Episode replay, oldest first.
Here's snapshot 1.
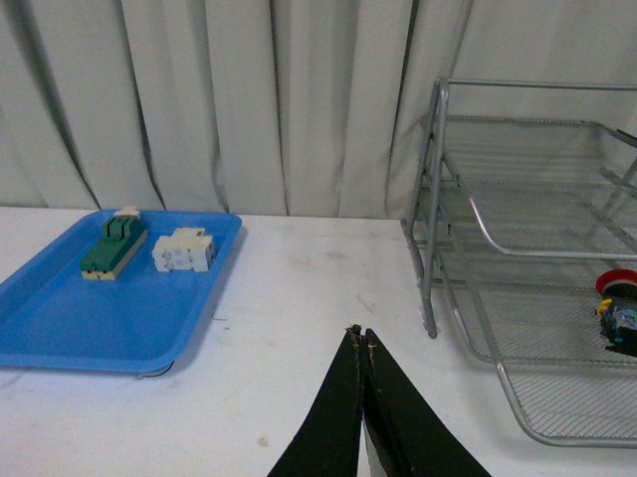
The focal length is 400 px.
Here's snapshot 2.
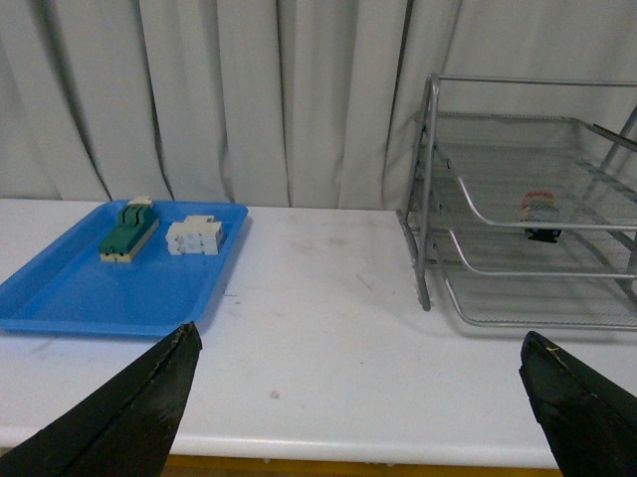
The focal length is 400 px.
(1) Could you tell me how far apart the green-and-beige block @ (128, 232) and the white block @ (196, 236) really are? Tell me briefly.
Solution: It comes to 11.2 centimetres.
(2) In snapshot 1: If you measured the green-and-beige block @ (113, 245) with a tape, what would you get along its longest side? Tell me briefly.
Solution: Probably 12.3 centimetres.
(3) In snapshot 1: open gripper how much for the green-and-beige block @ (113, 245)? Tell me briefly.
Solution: roughly 5.6 centimetres
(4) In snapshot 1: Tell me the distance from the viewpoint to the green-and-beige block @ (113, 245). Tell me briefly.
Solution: Around 57.1 centimetres.
